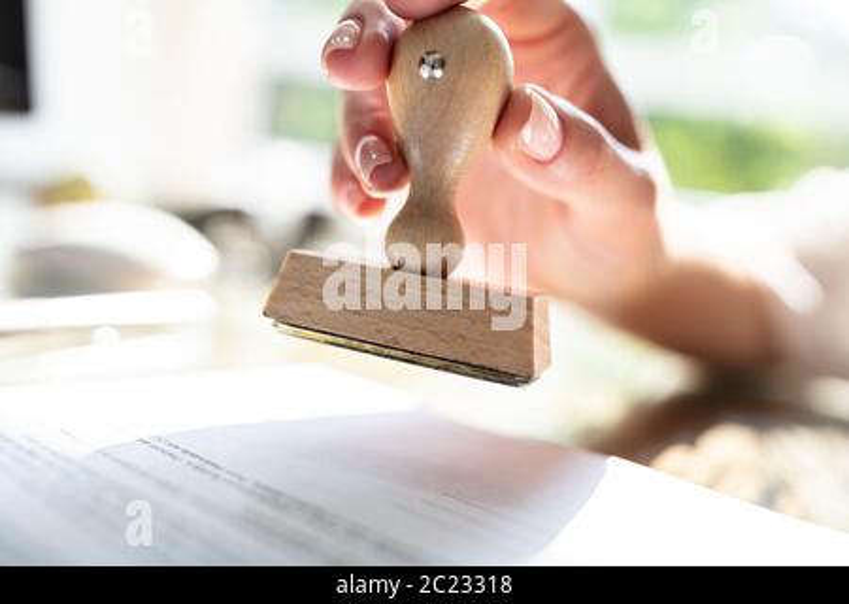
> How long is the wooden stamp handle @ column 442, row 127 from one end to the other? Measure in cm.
I'd guess 6.5cm.
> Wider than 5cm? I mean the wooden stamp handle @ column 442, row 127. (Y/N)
N
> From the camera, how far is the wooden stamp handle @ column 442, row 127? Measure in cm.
Approximately 32.4cm.
